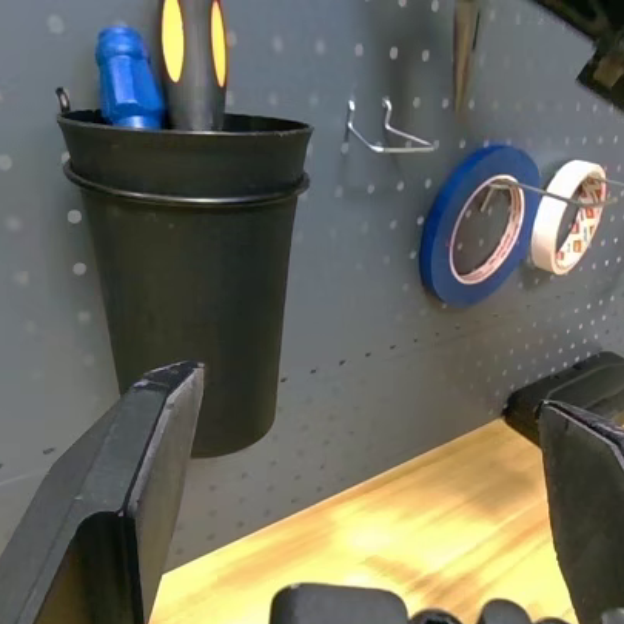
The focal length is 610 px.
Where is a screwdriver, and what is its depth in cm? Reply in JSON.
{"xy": [191, 23], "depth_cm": 20.9}
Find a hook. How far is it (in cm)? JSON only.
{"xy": [424, 147], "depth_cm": 37.1}
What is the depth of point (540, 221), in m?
0.461
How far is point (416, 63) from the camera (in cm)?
33.9
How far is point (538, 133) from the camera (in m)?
0.438
